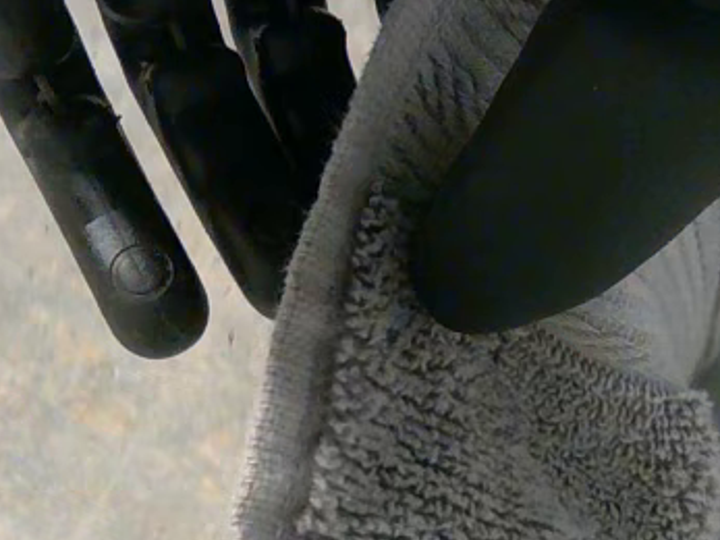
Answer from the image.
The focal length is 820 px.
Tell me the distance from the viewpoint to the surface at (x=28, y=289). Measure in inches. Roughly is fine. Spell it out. Twenty-four inches.
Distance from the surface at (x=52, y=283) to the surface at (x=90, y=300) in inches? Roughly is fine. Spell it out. One inch.
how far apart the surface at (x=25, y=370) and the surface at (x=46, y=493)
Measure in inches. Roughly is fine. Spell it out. Four inches.
